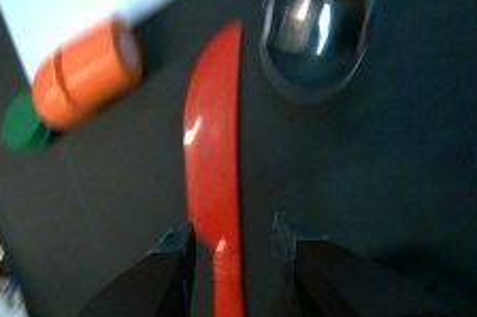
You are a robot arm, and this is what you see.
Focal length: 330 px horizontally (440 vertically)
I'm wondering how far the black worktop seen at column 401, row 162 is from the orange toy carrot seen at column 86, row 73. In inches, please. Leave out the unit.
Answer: 7.8
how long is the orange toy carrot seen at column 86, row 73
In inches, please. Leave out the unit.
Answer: 3.0
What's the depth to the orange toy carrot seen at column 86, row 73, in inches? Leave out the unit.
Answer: 8.0
